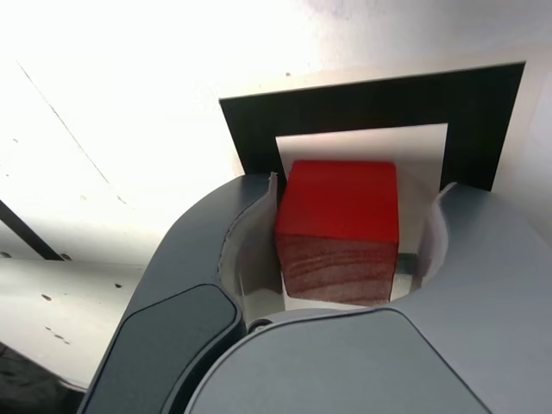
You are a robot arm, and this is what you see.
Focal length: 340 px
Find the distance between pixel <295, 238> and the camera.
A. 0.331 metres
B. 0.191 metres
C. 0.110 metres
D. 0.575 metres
C
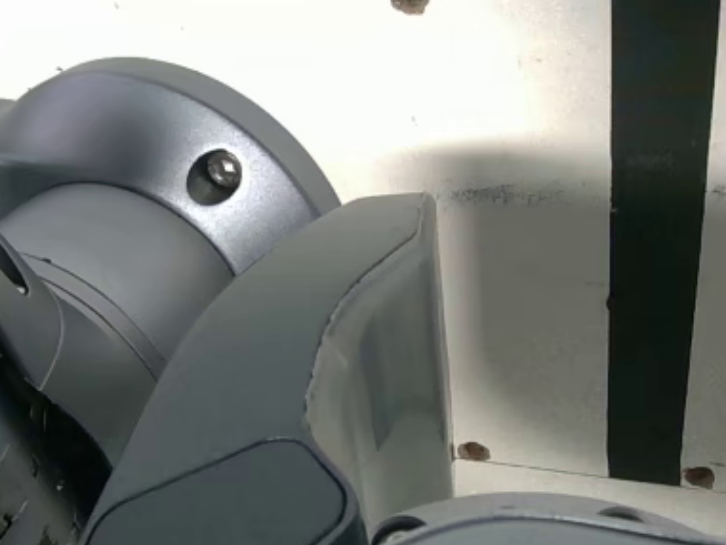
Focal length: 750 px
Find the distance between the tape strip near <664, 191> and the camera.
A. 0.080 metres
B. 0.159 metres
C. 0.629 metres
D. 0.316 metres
B
